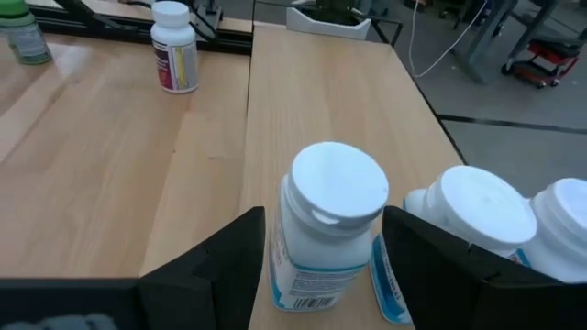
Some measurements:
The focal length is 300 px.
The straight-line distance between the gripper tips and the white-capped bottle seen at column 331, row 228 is 0.8cm.
